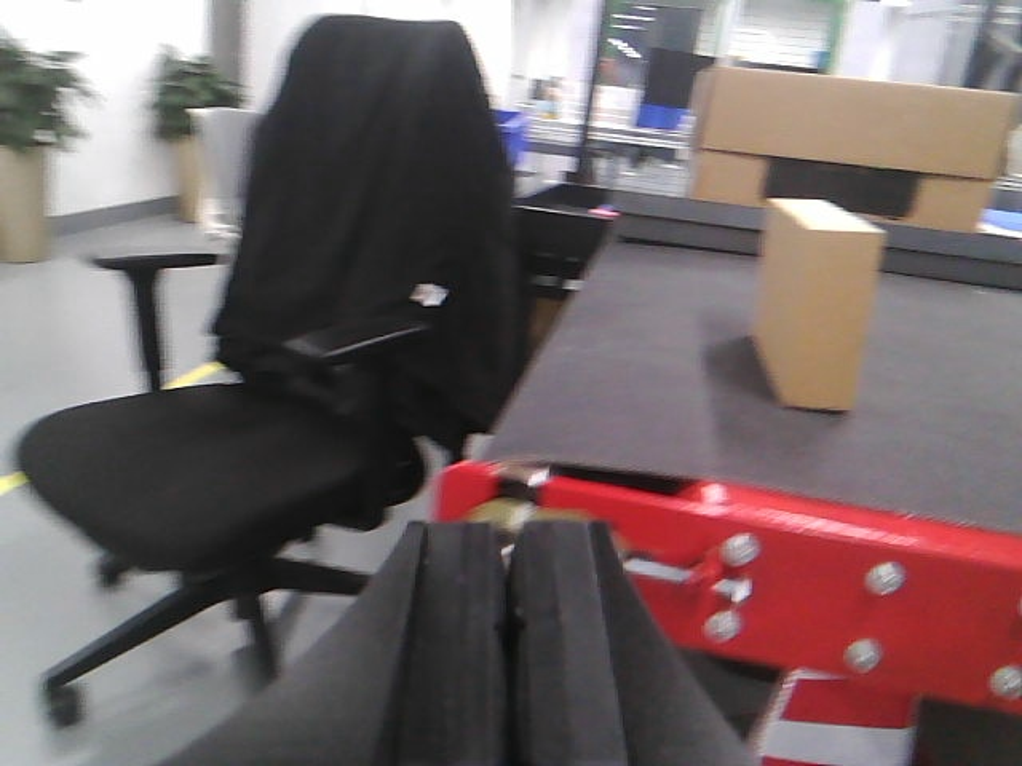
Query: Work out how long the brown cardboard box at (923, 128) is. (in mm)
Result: That's around 457 mm.
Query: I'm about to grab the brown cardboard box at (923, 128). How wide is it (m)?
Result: Approximately 0.120 m.
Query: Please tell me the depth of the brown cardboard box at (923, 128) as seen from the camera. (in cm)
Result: Roughly 117.4 cm from the viewpoint.
